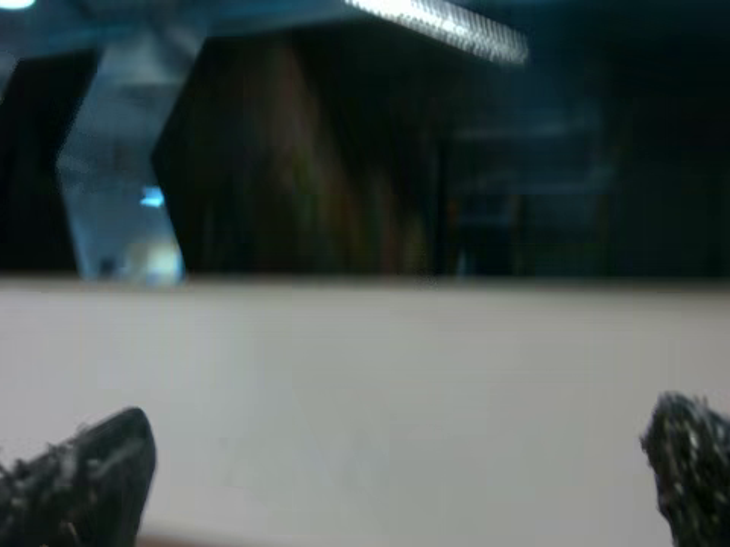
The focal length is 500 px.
How much distance separates the camera from the spot at pixel 178,366? Give it in centimeters. A rough figure will do. Format: JSON
Answer: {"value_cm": 76}
What depth would a depth sensor at the camera report for the spot at pixel 128,321? Give it in centimeters. A rough figure will do. Format: JSON
Answer: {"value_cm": 79}
What's the camera depth reading for the spot at pixel 698,126? Give it in centimeters. A rough figure will do. Format: JSON
Answer: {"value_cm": 64}
Need the camera-distance difference: the spot at pixel 248,137 minus the spot at pixel 669,260. Give it in centimeters. A rough figure will do. Format: JSON
Answer: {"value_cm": 21}
How far is the spot at pixel 128,321 to the spot at pixel 698,126? Give it in centimeters. A rough figure will do. Format: JSON
Answer: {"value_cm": 88}
What's the camera depth reading for the spot at pixel 517,29? Give it in centimeters. A rough figure will do. Format: JSON
Answer: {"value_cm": 72}
Looking at this photo, what's the depth of the spot at pixel 411,444? Give it in centimeters. A rough figure will do. Format: JSON
Answer: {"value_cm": 65}
What's the 3D distance the spot at pixel 517,29 to the spot at pixel 411,444? Give it in centimeters. A rough figure will do. Format: JSON
Answer: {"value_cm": 61}
